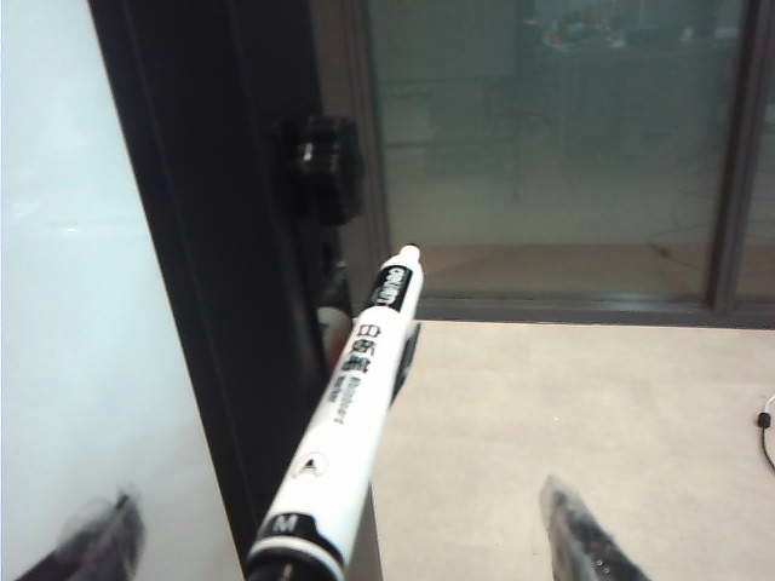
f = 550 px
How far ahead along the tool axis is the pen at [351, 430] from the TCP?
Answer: ~2.0 centimetres
